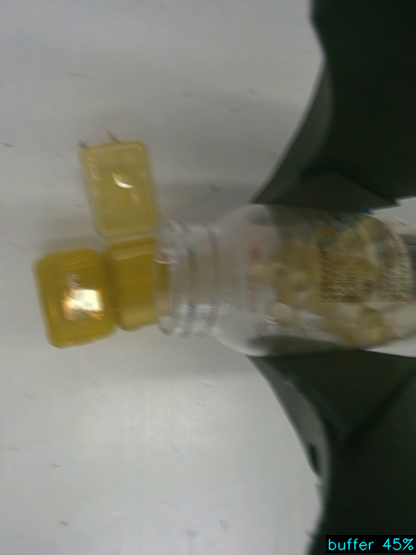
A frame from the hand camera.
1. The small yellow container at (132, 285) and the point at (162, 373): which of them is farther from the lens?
The point at (162, 373).
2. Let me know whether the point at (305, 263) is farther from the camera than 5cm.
Yes.
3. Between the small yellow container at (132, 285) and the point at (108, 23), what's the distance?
14cm.
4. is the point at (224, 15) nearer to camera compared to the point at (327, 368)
No.
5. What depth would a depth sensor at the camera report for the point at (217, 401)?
18cm.
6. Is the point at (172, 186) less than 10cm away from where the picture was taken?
No.
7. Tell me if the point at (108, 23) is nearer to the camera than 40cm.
Yes.
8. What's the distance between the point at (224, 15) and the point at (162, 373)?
20cm.
